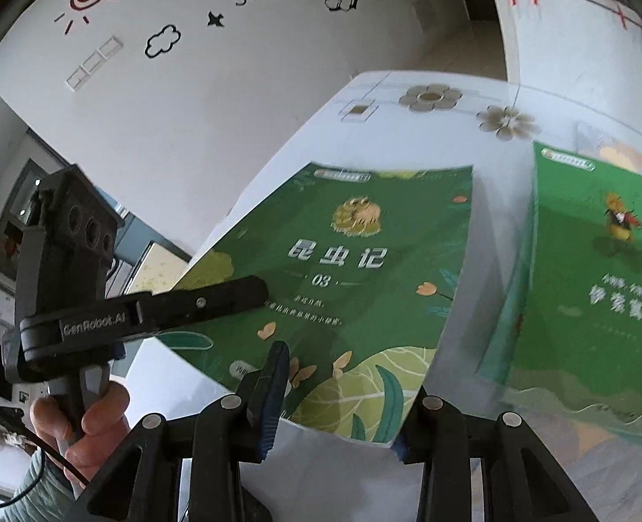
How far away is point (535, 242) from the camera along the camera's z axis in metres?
0.136

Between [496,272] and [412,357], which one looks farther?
[496,272]

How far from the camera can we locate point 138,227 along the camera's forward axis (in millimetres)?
1039

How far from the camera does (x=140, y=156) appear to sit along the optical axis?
847mm

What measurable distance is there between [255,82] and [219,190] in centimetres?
54.6

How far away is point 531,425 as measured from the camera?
3.77 inches

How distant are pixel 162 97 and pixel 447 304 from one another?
3.897 ft

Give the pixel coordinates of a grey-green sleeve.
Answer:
(38, 494)

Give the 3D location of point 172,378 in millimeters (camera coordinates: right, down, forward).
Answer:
(-161, 123, 241)

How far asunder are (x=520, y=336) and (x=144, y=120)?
3.968 feet

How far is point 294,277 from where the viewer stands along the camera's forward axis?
15.5cm

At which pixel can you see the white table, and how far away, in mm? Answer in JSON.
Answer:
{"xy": [369, 97], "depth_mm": 345}

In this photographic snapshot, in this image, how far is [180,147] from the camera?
952mm

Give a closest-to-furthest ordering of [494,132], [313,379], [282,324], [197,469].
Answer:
[197,469] → [313,379] → [282,324] → [494,132]

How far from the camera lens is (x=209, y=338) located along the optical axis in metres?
0.138

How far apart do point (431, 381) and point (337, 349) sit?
0.236 ft

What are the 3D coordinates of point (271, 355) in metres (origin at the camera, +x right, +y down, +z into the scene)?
(-0.020, 0.037, 0.102)

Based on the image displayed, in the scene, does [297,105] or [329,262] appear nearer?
[329,262]

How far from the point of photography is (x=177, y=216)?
1055 mm

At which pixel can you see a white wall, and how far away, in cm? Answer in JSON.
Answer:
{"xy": [193, 123], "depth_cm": 94.4}
